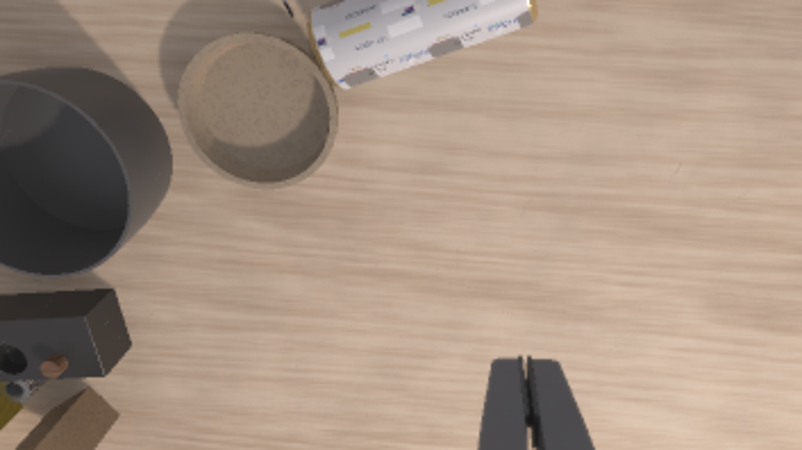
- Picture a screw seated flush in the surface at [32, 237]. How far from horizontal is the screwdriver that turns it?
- 3 deg
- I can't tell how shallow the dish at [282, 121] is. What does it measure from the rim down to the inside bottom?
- 19 millimeters
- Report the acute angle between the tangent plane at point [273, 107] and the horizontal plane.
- 0 deg
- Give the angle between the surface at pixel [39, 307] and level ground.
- 89 deg
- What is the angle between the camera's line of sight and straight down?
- 25 deg
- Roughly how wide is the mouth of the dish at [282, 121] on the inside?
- 97 millimeters
